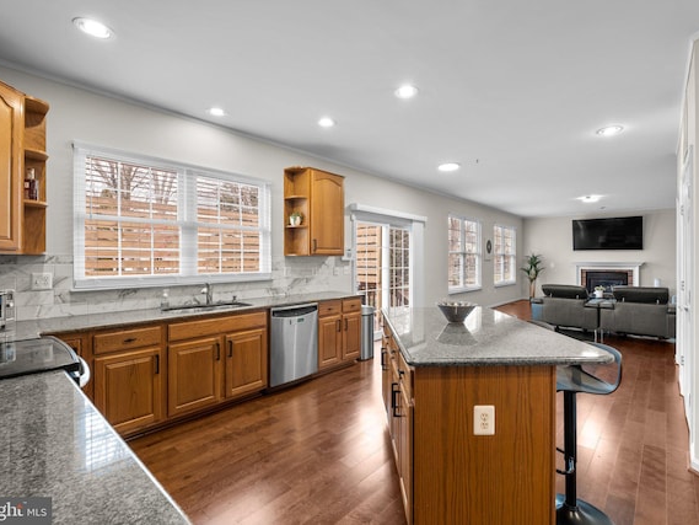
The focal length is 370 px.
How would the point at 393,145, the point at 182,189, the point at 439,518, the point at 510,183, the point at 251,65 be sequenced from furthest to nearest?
the point at 510,183, the point at 393,145, the point at 182,189, the point at 251,65, the point at 439,518

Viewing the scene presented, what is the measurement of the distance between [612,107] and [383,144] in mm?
2163

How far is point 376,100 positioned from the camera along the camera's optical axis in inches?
122

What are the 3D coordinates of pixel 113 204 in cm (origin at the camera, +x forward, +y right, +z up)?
(308, -191, 47)

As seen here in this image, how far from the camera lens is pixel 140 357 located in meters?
2.68

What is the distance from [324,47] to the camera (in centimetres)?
235

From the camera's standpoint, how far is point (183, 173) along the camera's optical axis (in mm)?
3505

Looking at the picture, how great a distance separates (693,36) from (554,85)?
31.4 inches

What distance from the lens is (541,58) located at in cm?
242

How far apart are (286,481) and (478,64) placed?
9.59 ft

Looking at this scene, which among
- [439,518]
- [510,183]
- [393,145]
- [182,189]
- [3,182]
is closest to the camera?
[439,518]

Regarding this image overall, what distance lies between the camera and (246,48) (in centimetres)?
239

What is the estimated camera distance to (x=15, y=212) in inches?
90.3

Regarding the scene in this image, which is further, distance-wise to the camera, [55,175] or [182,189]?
[182,189]

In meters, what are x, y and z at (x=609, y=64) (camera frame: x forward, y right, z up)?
(2.47, 1.77, 1.34)

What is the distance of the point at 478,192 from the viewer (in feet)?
23.0

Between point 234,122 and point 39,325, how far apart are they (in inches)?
89.2

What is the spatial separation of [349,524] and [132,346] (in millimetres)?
1854

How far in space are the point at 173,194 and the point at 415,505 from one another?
10.3 feet

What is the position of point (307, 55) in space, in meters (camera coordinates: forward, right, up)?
(2.46, -0.27, 1.36)

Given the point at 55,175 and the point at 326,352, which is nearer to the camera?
the point at 55,175

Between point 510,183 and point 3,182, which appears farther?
point 510,183

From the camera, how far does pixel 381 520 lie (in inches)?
72.9
